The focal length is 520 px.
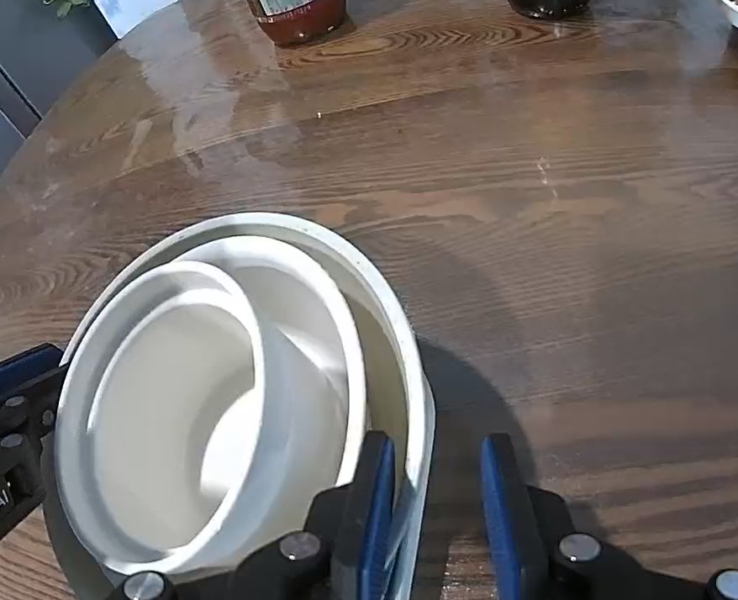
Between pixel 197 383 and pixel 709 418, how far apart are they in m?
0.181

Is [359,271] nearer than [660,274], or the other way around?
[359,271]

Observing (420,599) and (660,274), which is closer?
(420,599)

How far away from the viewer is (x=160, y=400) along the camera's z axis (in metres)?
0.158

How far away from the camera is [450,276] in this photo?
0.717 feet

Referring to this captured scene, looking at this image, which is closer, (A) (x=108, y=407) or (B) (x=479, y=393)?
(A) (x=108, y=407)

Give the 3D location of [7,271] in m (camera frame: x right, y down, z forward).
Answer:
(-0.301, -0.026, 0.351)

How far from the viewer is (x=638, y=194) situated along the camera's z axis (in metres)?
0.211

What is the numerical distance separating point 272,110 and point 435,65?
0.360 ft

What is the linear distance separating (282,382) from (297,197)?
0.572 feet

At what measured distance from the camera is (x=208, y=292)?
0.472 feet

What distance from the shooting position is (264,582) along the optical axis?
0.069 meters

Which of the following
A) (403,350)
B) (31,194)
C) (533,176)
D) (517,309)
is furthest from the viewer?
(31,194)

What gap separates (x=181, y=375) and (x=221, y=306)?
0.115 feet

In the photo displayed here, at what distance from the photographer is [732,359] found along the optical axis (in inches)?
6.36

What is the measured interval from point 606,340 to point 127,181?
329 millimetres

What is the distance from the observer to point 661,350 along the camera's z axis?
174mm

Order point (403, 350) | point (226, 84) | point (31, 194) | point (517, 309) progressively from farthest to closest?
point (31, 194)
point (226, 84)
point (517, 309)
point (403, 350)

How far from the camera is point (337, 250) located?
5.56 inches

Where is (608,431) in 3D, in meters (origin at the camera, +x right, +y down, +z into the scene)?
(0.085, 0.047, 0.166)

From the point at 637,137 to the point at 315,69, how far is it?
219 mm

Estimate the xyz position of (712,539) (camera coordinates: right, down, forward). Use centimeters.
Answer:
(11.5, 8.3, 13.4)

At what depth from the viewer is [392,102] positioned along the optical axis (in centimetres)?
29.1
